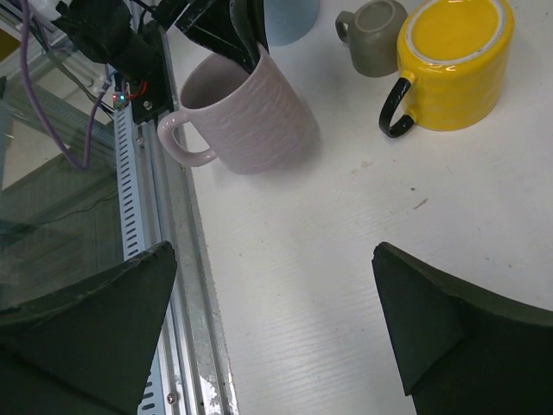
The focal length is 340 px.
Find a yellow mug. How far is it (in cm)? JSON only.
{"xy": [454, 43], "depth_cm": 25.8}
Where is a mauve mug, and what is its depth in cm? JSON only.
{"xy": [252, 120], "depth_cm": 28.3}
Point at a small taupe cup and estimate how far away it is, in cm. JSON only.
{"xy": [369, 30], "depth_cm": 33.0}
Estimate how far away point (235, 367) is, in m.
0.337
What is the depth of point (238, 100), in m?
0.268
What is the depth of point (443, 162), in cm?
31.5
